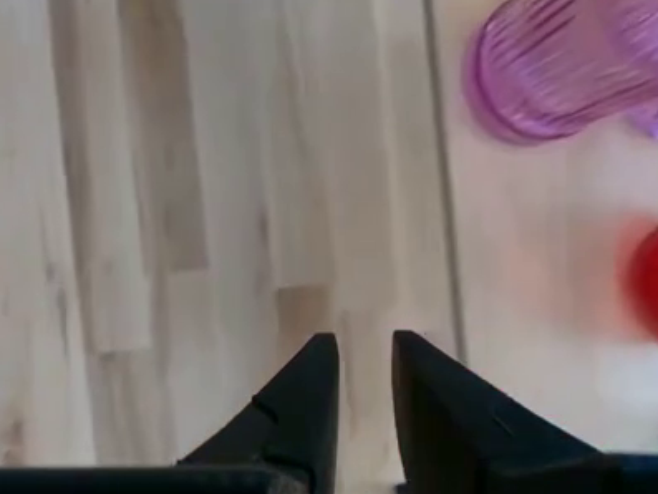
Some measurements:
Is the camera closer to the spot at pixel 322,292 than to the spot at pixel 556,213?
Answer: No
Identify the one closer to the camera: the spot at pixel 610,272 or the spot at pixel 73,433.
Answer: The spot at pixel 610,272
please estimate depth for the spot at pixel 164,337
(in centimeters)
Answer: 36.3 cm
Estimate the distance between the camera and the spot at pixel 372,272. (in centimeters)
Answer: 39.1 cm
From the viewpoint of this shot, is the spot at pixel 68,327 under 20 cm away?
Answer: No
